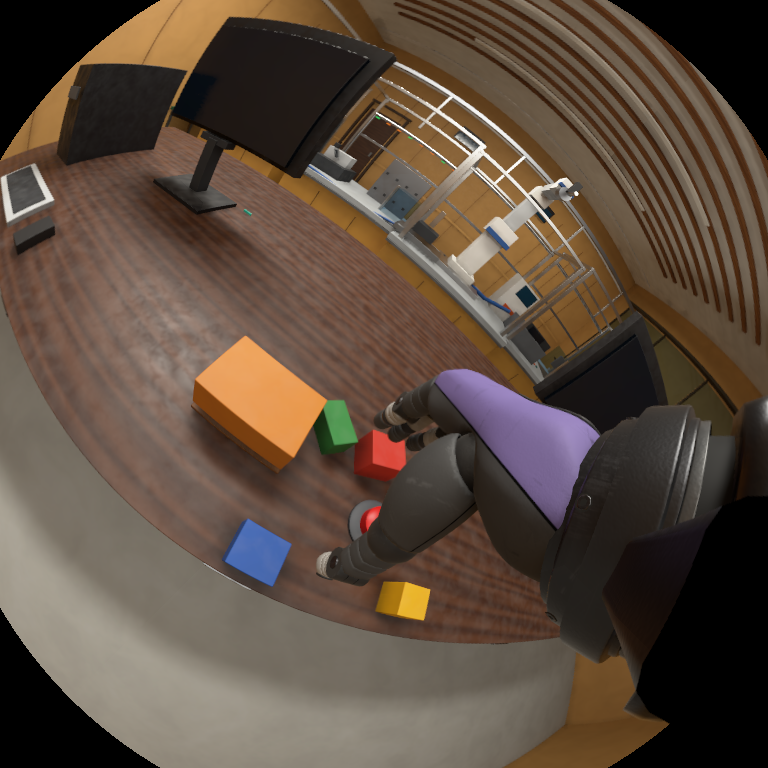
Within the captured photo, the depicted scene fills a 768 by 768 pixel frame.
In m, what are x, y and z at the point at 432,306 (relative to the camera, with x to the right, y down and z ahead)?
(0.275, -0.440, 1.460)

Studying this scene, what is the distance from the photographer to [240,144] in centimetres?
57.4

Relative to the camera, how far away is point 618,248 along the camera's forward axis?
414.9cm

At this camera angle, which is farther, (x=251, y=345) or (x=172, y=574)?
(x=172, y=574)

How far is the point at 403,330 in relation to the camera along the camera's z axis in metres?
1.068

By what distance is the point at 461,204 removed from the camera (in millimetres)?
4909

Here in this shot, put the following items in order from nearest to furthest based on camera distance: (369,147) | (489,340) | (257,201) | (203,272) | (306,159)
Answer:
(203,272)
(306,159)
(257,201)
(489,340)
(369,147)

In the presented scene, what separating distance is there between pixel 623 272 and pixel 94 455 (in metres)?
8.350

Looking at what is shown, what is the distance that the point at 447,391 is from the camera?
11.0 cm

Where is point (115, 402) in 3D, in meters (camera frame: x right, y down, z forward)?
(-0.469, 0.032, 0.299)

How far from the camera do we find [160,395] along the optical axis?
1.214ft

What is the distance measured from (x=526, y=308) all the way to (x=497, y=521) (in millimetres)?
3058

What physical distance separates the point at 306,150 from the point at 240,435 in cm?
83.2

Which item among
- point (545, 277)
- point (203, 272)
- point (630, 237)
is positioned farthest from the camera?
point (545, 277)

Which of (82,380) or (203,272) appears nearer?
(82,380)

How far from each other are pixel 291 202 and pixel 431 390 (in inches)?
59.13

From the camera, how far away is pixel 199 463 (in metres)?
0.367

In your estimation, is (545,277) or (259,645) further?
(545,277)

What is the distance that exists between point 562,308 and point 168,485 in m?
7.566

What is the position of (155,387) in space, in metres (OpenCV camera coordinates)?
(-0.422, 0.006, 0.369)

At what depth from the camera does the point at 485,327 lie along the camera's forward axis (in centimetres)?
221.1

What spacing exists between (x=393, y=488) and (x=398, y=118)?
707.1 cm

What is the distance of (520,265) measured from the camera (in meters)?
5.379
